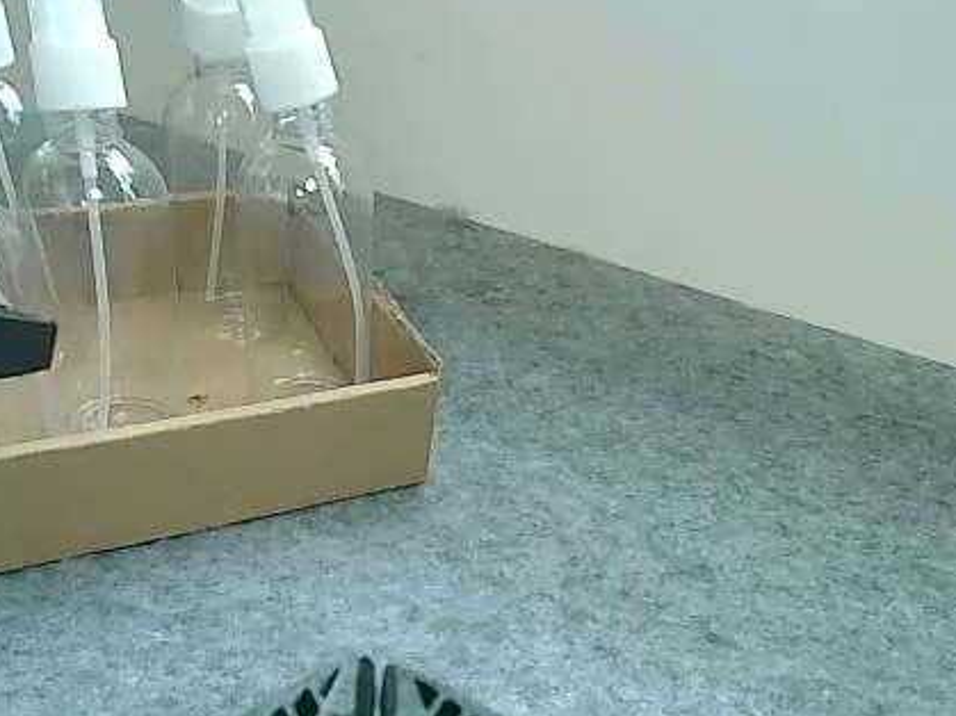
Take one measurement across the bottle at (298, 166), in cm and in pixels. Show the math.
Real size ≈ 3.5 cm
Endpoints: (243, 168), (361, 164)
Size in the image = √((361 - 243)² + (168 - 164)²) = 118 px
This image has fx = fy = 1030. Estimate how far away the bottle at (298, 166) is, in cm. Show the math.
Depth = focal length · real size / size in the image = 1030 · 3.5 / 118 = 30.6 cm
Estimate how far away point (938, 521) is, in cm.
34.3
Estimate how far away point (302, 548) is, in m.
0.305
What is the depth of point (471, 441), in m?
0.356
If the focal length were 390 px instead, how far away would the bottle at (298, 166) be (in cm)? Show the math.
Depth = focal length · real size / size in the image = 390 · 3.5 / 118 = 11.6 cm
